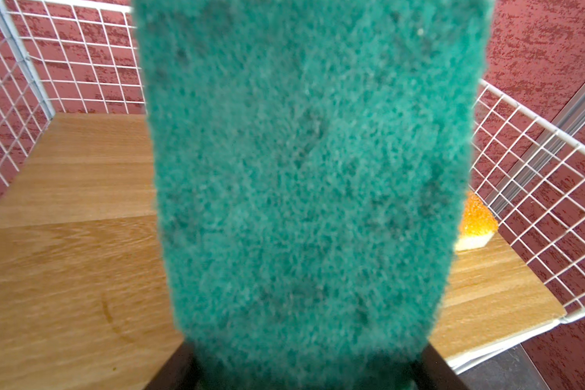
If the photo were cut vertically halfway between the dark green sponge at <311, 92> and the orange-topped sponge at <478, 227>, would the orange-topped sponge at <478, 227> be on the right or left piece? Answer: right
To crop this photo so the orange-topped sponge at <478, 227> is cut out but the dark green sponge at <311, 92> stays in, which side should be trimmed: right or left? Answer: right
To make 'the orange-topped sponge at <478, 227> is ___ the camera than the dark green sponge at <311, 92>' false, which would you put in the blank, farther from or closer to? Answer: closer to
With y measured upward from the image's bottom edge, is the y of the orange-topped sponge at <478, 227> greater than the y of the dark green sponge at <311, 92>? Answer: no
